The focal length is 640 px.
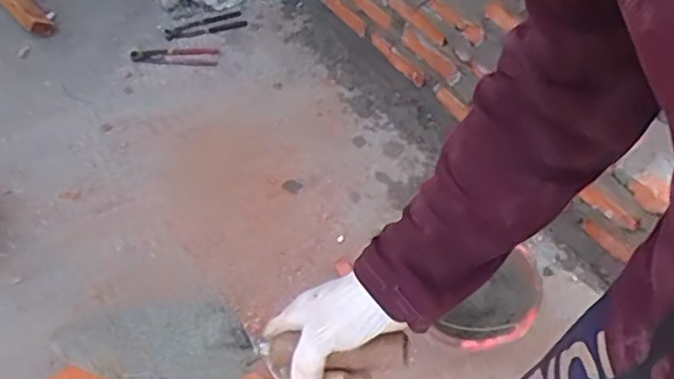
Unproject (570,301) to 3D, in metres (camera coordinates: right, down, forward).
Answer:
(0.496, 0.237, 1.352)

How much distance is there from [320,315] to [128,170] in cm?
104.3

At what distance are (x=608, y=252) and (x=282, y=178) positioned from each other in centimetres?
71.9

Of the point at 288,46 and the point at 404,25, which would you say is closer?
the point at 404,25

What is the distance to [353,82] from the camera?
163.8 centimetres

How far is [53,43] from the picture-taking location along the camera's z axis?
164.2 centimetres

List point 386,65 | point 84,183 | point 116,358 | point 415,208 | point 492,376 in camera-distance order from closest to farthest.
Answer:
point 415,208, point 116,358, point 492,376, point 84,183, point 386,65

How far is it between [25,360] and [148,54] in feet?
2.670

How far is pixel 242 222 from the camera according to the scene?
1.391 m

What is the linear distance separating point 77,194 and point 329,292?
101.5 centimetres

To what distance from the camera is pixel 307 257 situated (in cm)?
133.4

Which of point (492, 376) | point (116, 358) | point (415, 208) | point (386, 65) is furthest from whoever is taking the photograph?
point (386, 65)

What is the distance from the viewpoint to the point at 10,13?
1.623 m

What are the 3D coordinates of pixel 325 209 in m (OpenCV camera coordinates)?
(-0.027, 0.045, 1.416)

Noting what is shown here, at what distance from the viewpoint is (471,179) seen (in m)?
0.447

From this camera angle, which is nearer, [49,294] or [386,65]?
[49,294]

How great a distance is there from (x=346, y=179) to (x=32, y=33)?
0.905m

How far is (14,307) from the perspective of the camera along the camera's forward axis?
123.3cm

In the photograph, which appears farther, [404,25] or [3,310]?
[404,25]

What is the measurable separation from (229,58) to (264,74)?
0.106 metres

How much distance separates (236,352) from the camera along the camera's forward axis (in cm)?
58.2

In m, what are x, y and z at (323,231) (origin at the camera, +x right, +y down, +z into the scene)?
(-0.030, 0.093, 1.398)

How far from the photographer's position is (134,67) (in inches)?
64.10
